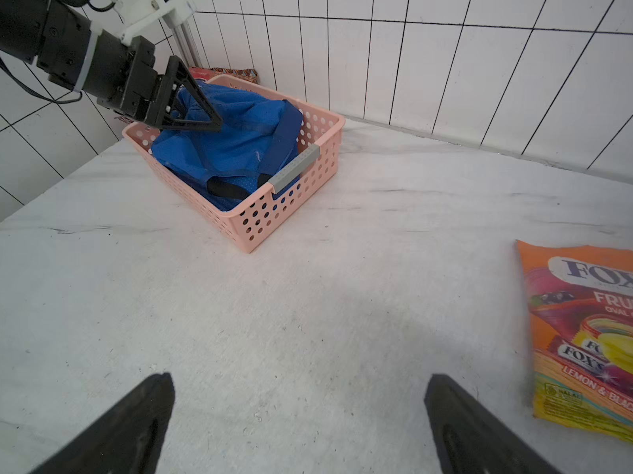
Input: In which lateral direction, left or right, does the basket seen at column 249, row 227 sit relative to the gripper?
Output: left
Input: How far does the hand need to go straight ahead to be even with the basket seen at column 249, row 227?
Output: around 8.7 inches
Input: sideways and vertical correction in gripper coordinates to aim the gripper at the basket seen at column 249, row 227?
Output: left: 2.4 inches; down: 1.7 inches
